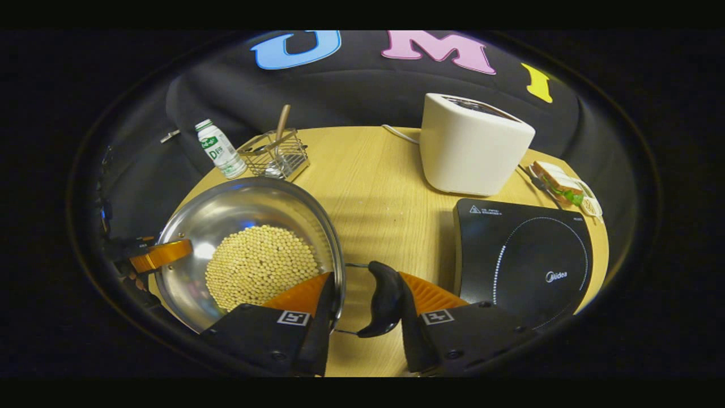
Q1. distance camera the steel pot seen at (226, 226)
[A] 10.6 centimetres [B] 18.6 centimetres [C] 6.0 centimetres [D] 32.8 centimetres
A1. B

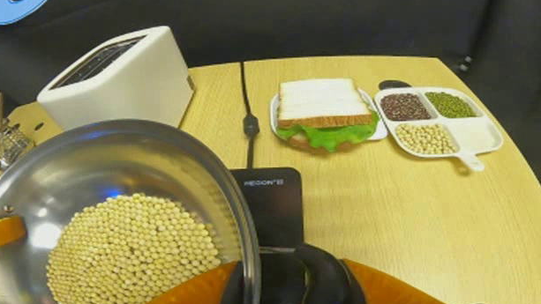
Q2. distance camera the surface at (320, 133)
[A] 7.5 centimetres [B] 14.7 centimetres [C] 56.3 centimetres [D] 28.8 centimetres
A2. D

